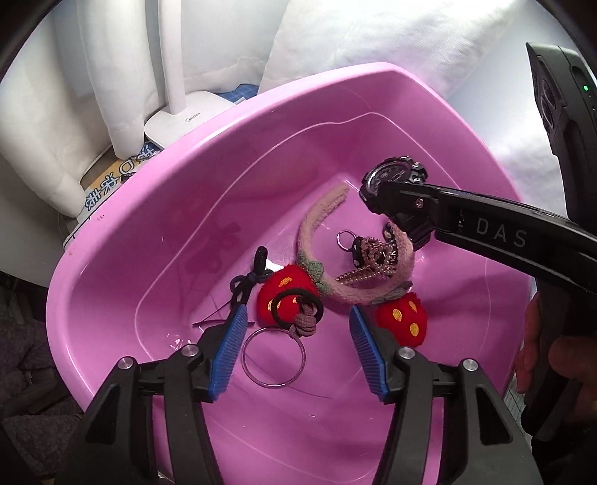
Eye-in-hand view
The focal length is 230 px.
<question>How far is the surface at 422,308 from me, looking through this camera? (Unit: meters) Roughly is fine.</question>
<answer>About 0.23 meters</answer>
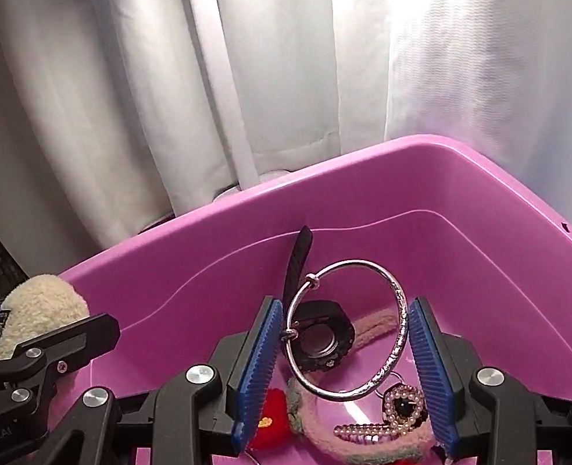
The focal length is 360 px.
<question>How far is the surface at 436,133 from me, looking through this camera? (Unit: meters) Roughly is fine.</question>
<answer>About 0.25 meters</answer>
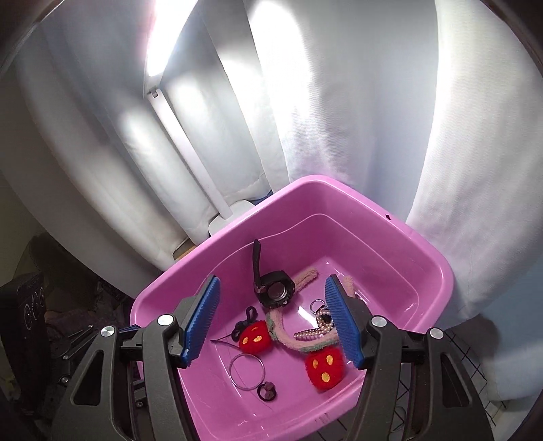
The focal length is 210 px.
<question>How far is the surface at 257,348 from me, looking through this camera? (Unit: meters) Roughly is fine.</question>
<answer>About 0.31 meters</answer>
